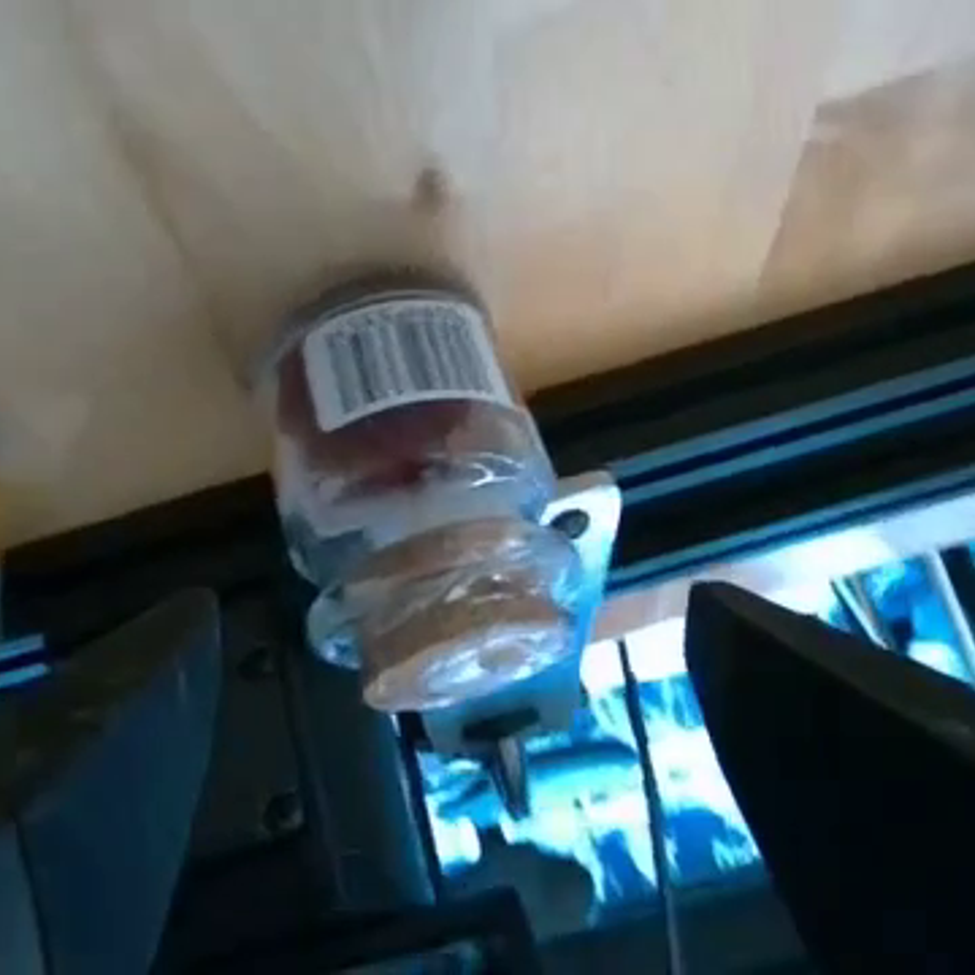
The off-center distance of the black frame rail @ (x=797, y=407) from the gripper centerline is seven centimetres right.
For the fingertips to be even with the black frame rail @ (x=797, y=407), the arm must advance six centimetres.
